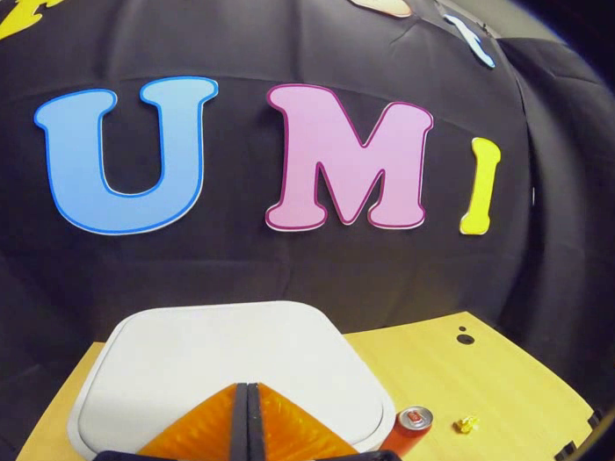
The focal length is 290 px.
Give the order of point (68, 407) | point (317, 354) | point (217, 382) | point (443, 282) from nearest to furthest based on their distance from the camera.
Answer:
1. point (217, 382)
2. point (317, 354)
3. point (68, 407)
4. point (443, 282)

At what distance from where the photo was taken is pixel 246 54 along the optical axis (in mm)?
392

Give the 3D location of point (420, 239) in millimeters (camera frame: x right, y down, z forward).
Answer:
(270, 16, 631)

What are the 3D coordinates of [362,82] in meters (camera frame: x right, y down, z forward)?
(0.122, -0.327, 0.474)

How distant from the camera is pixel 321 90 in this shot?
454 mm

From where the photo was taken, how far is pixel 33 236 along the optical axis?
1.134 ft

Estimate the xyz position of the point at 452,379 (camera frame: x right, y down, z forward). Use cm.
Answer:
(36.0, 36.2, 50.1)

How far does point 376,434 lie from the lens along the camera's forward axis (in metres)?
0.120

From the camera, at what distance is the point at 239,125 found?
1.413ft

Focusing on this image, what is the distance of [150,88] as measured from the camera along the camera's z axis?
35.1 centimetres

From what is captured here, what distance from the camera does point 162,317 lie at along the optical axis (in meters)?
0.240

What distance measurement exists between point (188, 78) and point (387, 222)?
489 mm

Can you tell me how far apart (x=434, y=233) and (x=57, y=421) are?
926 mm

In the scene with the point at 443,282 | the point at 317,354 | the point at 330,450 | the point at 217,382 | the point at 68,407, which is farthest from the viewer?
the point at 443,282

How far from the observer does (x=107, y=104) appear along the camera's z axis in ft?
1.076

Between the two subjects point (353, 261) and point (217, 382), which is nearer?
point (217, 382)

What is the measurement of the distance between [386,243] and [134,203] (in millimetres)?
506

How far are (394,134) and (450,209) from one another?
0.256 m

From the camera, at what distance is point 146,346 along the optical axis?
187 millimetres

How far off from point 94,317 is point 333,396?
563 millimetres

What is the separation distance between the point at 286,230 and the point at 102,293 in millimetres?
400

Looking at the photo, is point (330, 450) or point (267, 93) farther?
point (267, 93)

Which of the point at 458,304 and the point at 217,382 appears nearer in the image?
the point at 217,382
